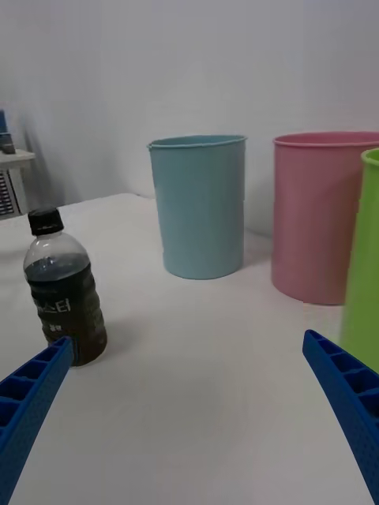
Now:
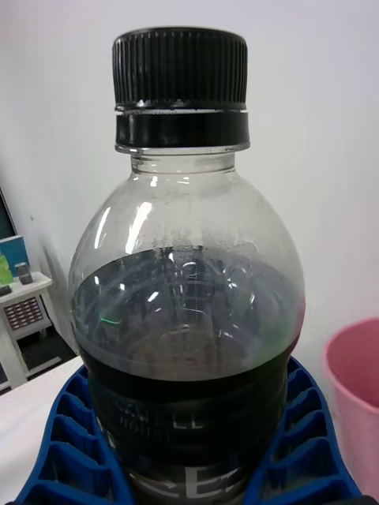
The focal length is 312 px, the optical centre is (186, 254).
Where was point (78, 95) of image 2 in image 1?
out of view
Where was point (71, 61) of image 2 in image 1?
out of view
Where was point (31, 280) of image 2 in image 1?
[14, 151]
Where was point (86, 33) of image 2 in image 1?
out of view
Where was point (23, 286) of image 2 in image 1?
[5, 156]
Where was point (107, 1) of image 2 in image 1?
out of view
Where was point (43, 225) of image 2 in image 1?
[27, 101]
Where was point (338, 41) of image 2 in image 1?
out of view
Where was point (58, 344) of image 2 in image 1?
hidden
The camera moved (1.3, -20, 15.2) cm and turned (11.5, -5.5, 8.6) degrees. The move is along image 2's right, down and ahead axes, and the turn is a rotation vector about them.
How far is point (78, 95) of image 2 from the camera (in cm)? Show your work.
In image 1: out of view, so can't triangulate
Depth ≈ 85.8 cm
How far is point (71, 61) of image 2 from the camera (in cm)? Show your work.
In image 1: out of view, so can't triangulate
Depth ≈ 81.7 cm
